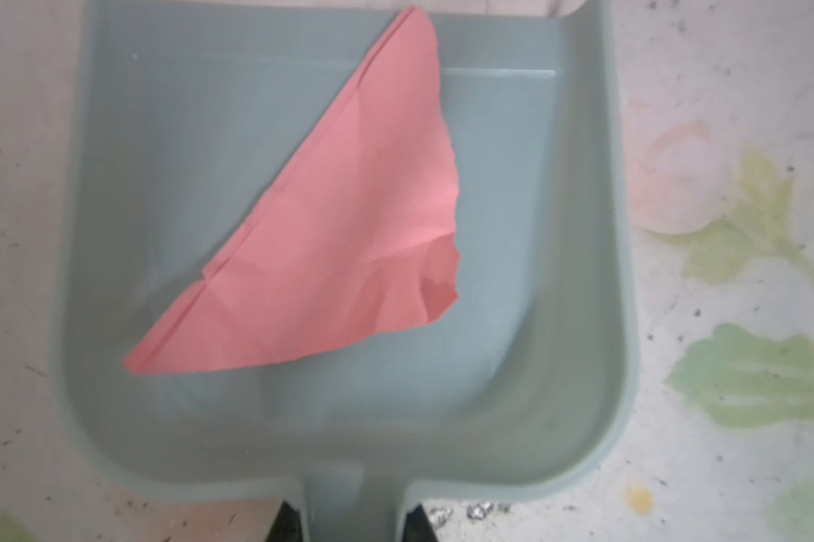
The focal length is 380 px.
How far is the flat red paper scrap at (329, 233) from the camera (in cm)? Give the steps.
True size ~ 5.6 cm
Endpoints: (270, 186), (438, 319)
Apparent size = sqrt((438 - 270)**2 + (319 - 186)**2) = 214 px
Depth = focal length * true size / apparent size = 380 * 5.6 / 214 = 9.9 cm
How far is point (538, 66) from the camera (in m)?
0.107
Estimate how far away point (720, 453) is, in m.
0.109
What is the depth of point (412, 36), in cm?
10.7
